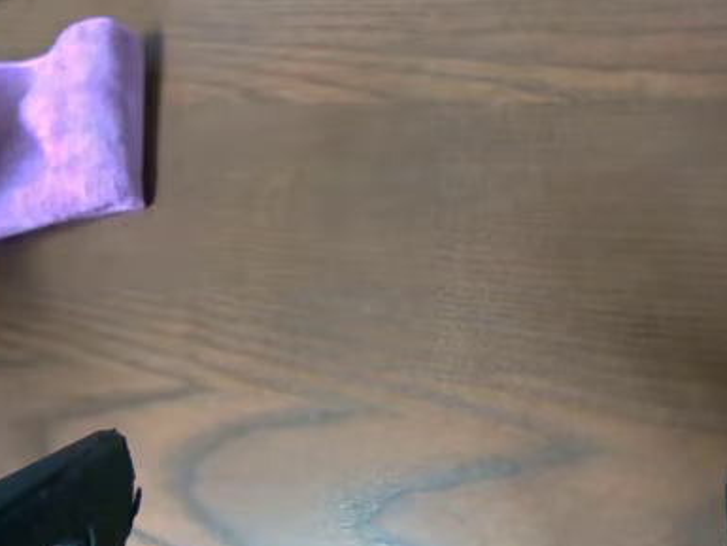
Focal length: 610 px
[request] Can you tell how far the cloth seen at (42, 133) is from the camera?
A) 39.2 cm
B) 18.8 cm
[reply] A) 39.2 cm
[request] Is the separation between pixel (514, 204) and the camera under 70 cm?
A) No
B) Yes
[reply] B) Yes
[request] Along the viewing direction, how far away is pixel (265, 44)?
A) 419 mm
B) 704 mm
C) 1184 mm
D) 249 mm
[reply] A) 419 mm
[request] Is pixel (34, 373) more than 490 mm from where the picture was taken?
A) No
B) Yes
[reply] A) No
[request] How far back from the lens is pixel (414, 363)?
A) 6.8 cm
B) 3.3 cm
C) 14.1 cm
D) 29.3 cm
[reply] D) 29.3 cm
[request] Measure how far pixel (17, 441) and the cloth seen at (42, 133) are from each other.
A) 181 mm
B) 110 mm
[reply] A) 181 mm
